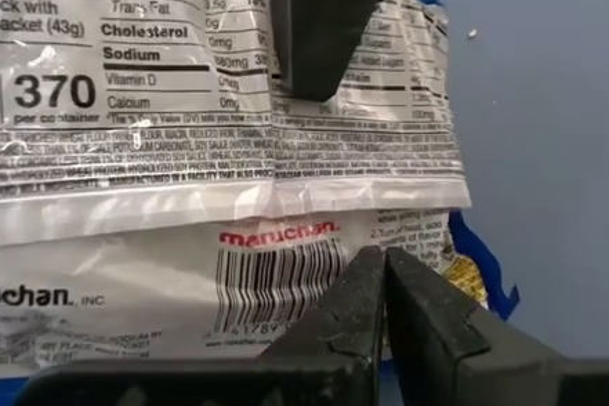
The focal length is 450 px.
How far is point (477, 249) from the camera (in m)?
0.132
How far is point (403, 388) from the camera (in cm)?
8.6
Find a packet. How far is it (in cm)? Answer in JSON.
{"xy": [124, 123], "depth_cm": 9.1}
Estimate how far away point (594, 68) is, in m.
0.180
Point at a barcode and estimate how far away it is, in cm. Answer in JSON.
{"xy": [272, 282], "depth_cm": 9.7}
